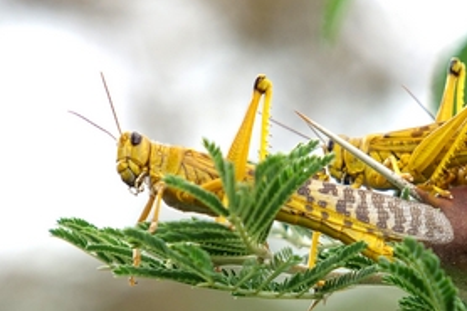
Would you say the point at (437, 217) lies more than 600 mm from where the camera is?

no

Would you say the yellow locust near (298, 210) lies more than 700 mm from where the camera is?

no

Would you say the point at (456, 155) lies more than 410 mm from where the camera is?

no

Would you say the point at (108, 239) lies more than 100 mm from where the camera is?

yes

